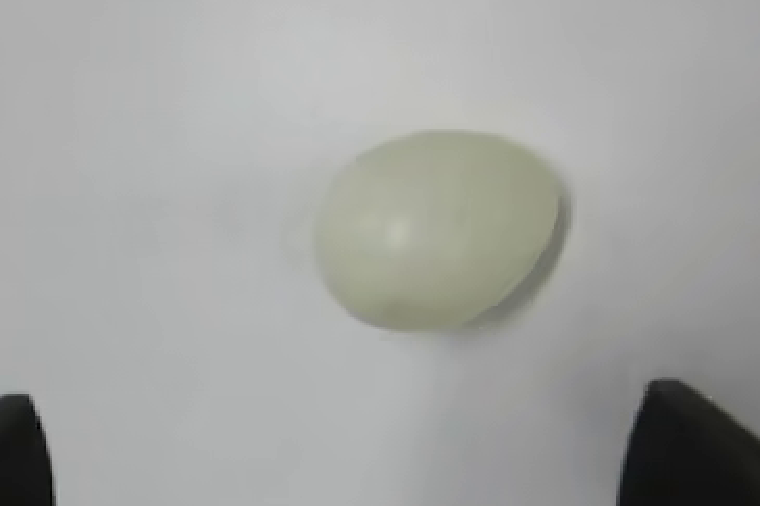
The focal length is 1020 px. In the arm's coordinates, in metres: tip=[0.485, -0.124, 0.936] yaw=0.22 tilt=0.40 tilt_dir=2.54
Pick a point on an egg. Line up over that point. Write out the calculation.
Egg: pixel (434, 230)
Where the gripper would land: (474, 302)
Offset right in the image: about -0.010 m
Offset up in the image: about 0.016 m
Image right, in the arm's axes = (cos(yaw), sin(yaw)) = (cos(0.22), sin(0.22)) = (0.976, 0.218)
Image up, in the arm's axes = (-sin(yaw), cos(yaw)) = (-0.218, 0.976)
Move = offset right * image right + offset up * image up = -0.010 * (0.976, 0.218) + 0.016 * (-0.218, 0.976) = (-0.013, 0.013) m
New position = tip + move = (0.485, -0.124) + (-0.013, 0.013) = (0.472, -0.111) m
Length of the move = sqrt((-0.013)^2 + 0.013^2) = 0.018 m
Already lined up (within 0.02 m)? 0.018 < 0.02, so yes
